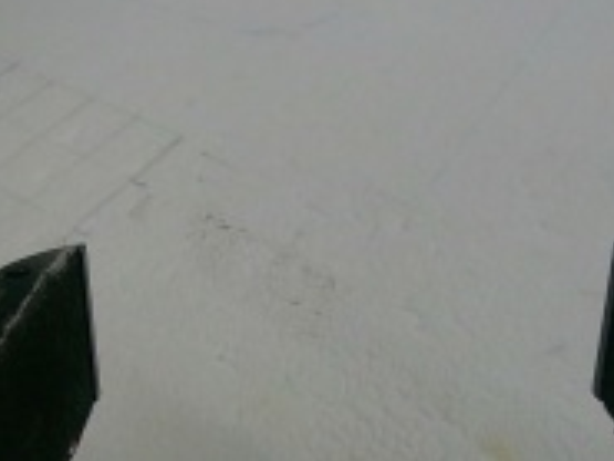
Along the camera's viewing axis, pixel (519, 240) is 7.8 inches out.
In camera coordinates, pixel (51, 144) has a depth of 8.9 inches.
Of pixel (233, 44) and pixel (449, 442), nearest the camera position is pixel (449, 442).
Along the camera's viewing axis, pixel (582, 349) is 6.8 inches out.
